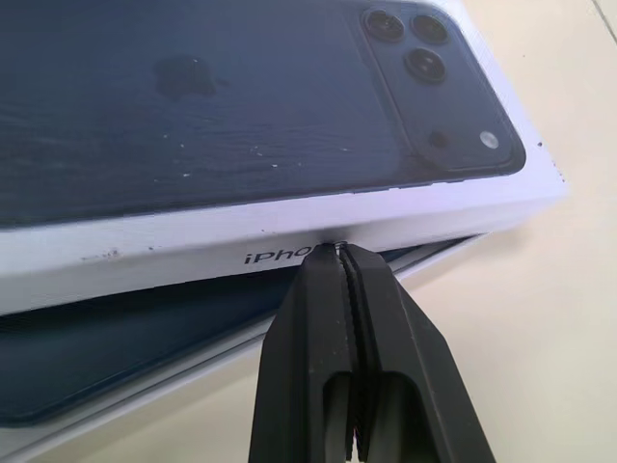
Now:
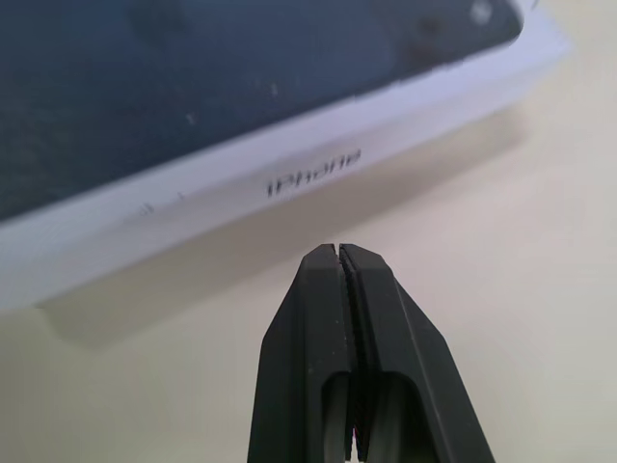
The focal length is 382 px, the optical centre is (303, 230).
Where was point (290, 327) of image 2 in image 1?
on the gripper
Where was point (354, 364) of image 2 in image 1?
on the gripper
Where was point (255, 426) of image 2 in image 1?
on the gripper
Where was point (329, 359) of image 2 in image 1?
on the gripper
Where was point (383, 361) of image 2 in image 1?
on the gripper
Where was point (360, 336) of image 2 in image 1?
on the gripper
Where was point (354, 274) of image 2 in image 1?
on the gripper
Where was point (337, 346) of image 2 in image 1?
on the gripper
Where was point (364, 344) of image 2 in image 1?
on the gripper
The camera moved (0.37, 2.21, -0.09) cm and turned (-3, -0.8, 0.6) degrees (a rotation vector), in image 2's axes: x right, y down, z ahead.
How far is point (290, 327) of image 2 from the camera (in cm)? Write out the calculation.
In image 1: it moves with the camera, so can't triangulate
Estimated depth ~ 6.8 cm
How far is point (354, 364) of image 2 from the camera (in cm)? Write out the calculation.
In image 1: it moves with the camera, so can't triangulate
Estimated depth ~ 6.1 cm
